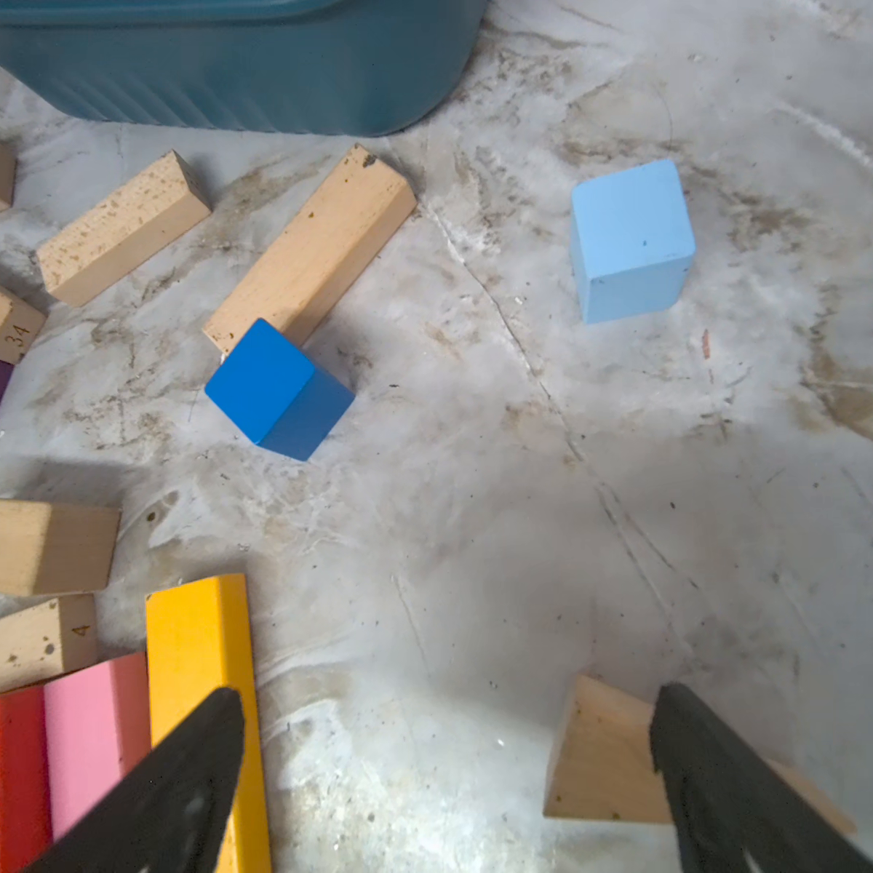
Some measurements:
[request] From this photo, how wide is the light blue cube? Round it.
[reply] 0.03 metres.
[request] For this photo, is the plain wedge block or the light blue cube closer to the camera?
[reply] The plain wedge block.
